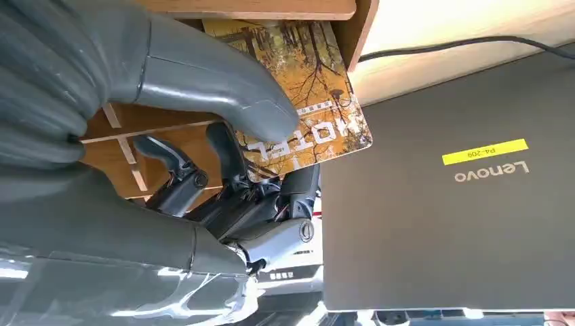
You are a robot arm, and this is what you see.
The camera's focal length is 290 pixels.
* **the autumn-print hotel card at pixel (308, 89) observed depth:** 5.2 inches
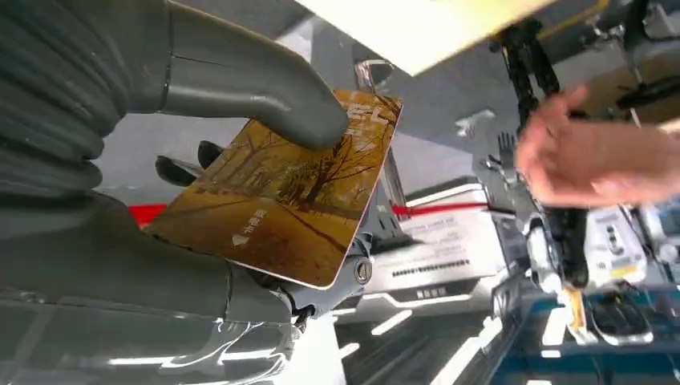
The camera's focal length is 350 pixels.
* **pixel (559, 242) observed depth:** 69.0 inches
